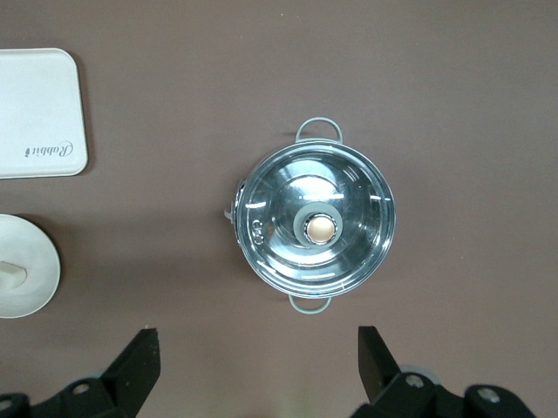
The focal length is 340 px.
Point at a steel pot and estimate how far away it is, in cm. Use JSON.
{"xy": [310, 215], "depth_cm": 47.2}
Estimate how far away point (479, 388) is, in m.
0.100
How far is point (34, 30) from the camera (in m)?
0.581
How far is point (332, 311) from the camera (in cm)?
66.3
